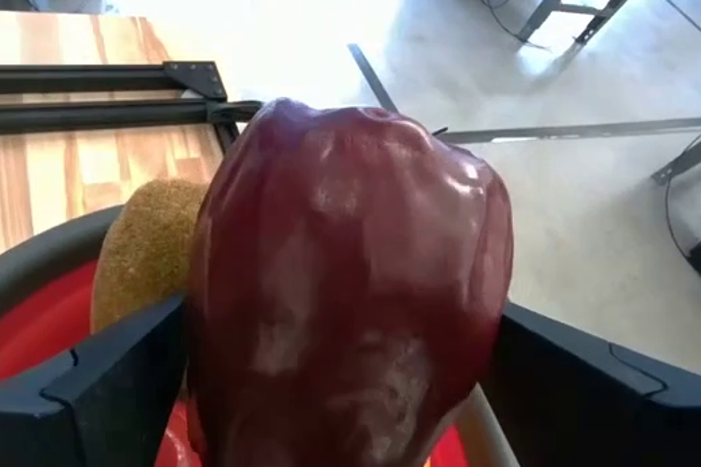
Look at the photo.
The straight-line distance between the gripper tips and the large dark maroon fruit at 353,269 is 35mm.
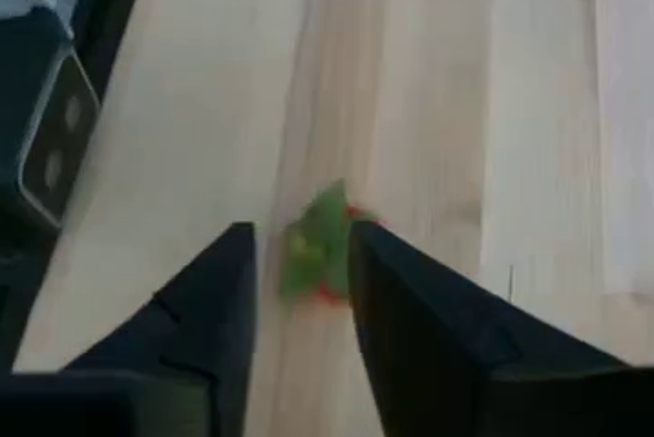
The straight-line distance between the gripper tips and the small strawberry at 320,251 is 90mm.
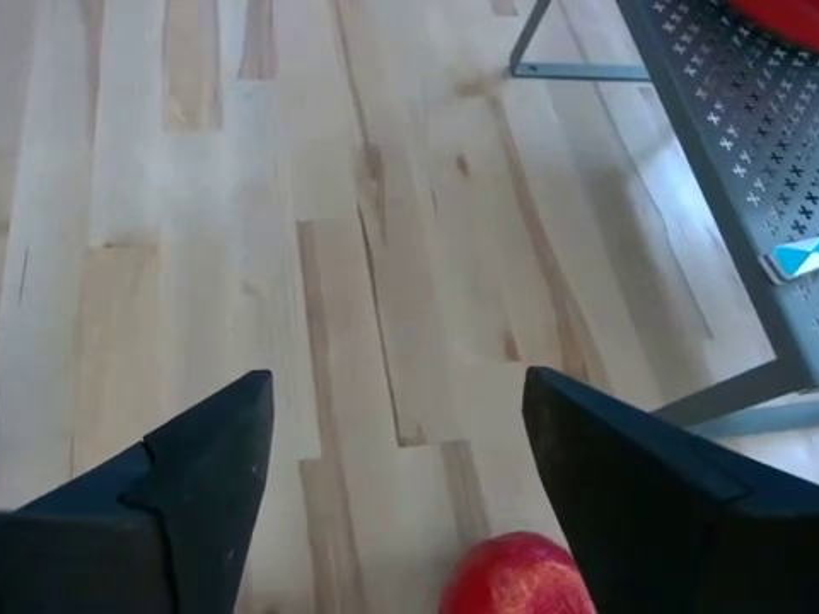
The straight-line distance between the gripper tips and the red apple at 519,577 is 170mm.
